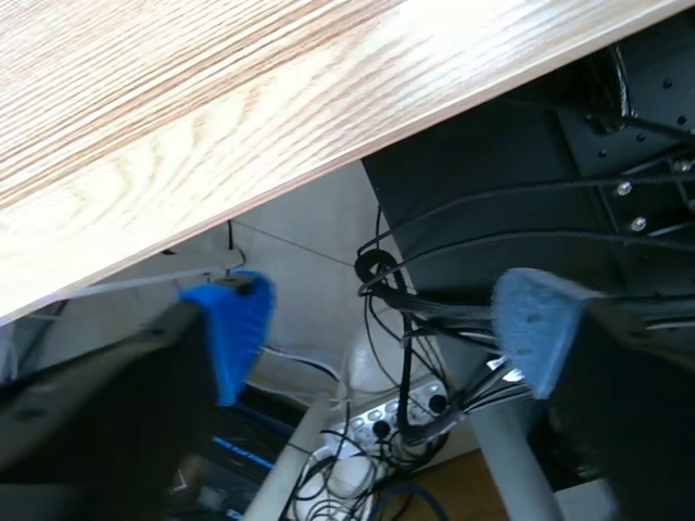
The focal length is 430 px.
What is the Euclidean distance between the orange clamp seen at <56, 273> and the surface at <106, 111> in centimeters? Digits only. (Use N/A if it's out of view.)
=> N/A
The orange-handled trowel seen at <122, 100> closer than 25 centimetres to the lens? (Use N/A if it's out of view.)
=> N/A
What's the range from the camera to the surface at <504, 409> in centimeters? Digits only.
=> 37.9
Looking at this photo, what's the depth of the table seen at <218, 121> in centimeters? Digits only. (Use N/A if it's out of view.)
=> 15.0
